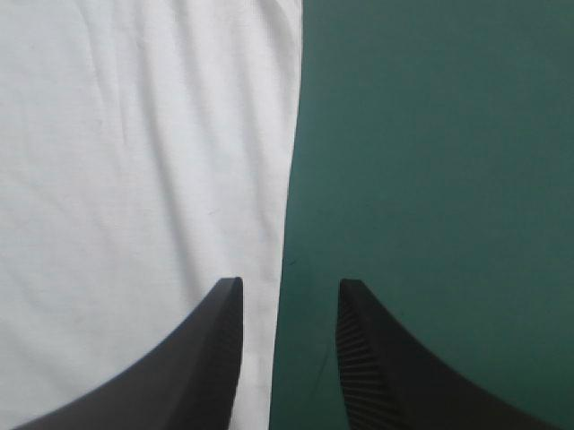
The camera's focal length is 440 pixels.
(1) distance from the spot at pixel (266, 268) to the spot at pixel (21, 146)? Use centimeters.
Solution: 19.3
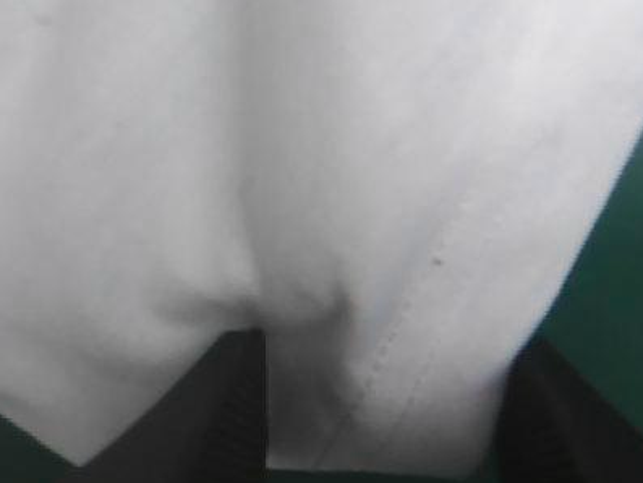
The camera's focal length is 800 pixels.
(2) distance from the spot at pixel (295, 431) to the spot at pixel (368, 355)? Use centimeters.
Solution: 2.0
